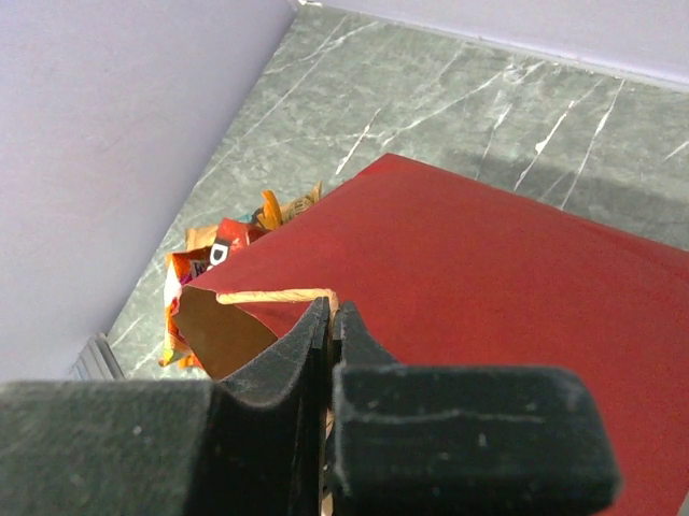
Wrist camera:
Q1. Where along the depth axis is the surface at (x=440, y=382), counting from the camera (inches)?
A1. Approximately 1.3 inches.

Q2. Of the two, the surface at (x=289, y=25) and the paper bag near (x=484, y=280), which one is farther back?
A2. The surface at (x=289, y=25).

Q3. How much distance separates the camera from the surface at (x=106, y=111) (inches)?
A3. Approximately 25.0 inches.

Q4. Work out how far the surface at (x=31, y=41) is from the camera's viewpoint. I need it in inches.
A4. Approximately 21.4 inches.

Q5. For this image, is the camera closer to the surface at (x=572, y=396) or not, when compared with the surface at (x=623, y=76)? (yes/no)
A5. Yes.

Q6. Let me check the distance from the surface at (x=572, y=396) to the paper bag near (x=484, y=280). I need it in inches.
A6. Approximately 8.2 inches.

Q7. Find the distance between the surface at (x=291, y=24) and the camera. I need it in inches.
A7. Approximately 29.4 inches.

